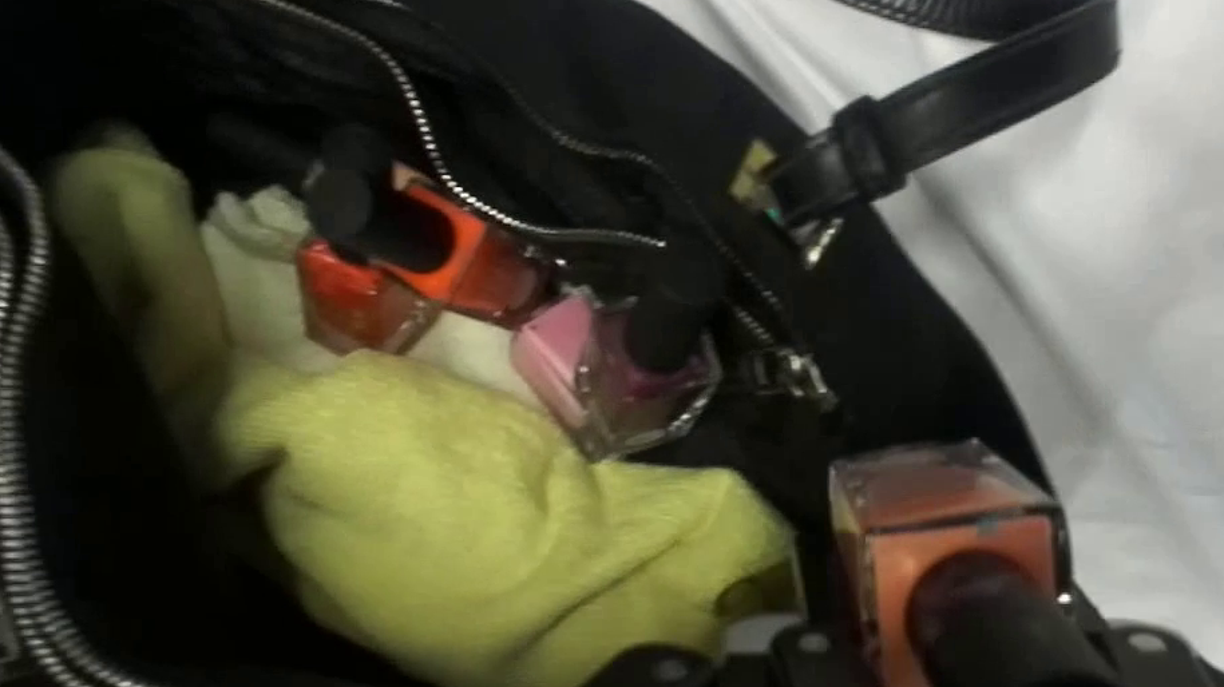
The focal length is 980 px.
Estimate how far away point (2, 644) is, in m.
0.220
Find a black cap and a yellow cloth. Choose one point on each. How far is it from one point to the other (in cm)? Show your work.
Black cap: pixel (678, 302), depth ≈ 23.6 cm
Yellow cloth: pixel (494, 556), depth ≈ 27.0 cm
Difference in the image plane ≈ 8.3 cm
Depth difference = 27.0 − 23.6 = 3.4 cm
Straight-line distance = √(difference in the image plane² + depth difference²) = √(8.3² + 3.4²) = 9.0 cm
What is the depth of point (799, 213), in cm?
20.5
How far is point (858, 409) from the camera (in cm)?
22.8
